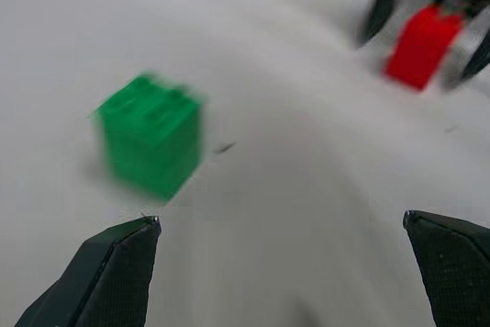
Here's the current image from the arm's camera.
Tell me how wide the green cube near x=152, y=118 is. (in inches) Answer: 2.0 in
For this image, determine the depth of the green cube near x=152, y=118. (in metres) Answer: About 0.145 m.
